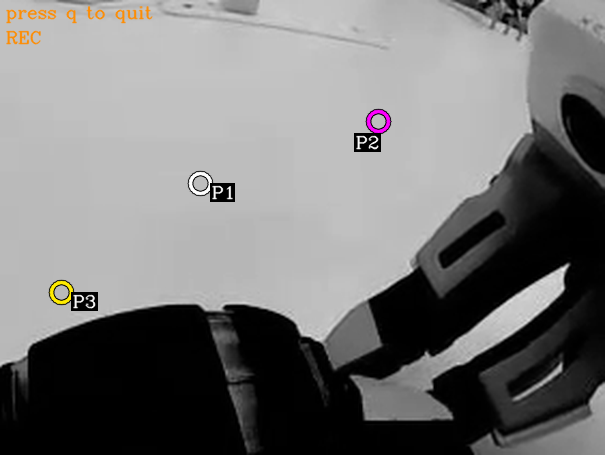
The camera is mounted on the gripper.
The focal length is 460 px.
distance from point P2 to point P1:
7.9 inches
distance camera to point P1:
9.6 inches
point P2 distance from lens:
15.2 inches
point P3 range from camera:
6.5 inches
